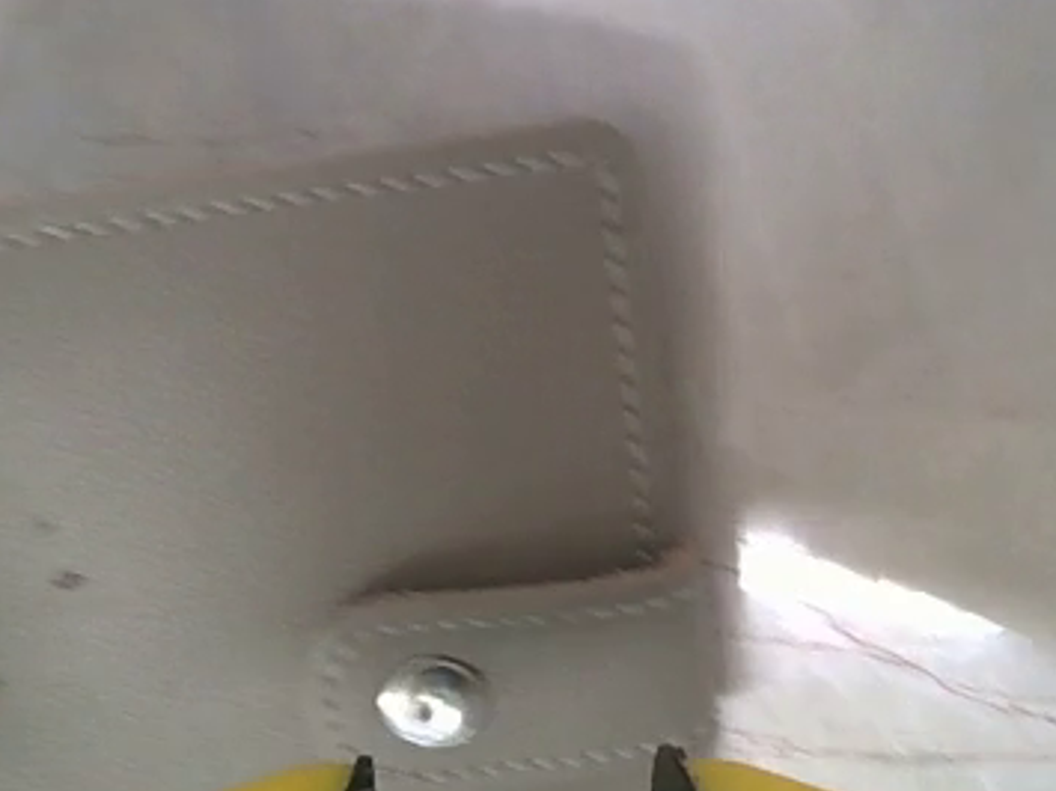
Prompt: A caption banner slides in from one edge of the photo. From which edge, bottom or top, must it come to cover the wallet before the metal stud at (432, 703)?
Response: top

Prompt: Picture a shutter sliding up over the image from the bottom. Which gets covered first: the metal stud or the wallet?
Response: the metal stud

